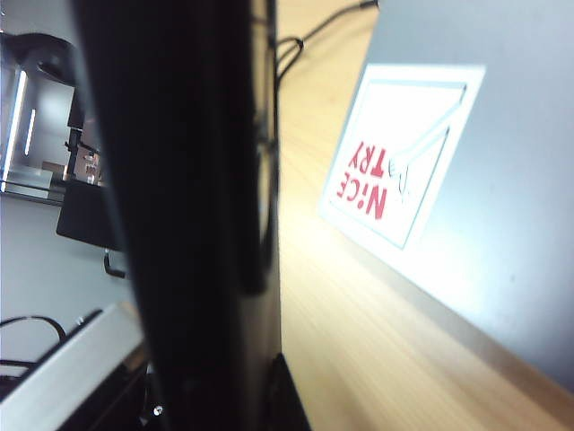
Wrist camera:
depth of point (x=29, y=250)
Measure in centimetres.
323.0 cm
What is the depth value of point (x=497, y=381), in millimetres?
163 mm
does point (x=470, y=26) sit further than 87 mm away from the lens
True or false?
true
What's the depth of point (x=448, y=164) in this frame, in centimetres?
17.8 cm
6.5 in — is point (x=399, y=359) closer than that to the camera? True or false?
false
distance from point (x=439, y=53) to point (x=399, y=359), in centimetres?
15.2 cm
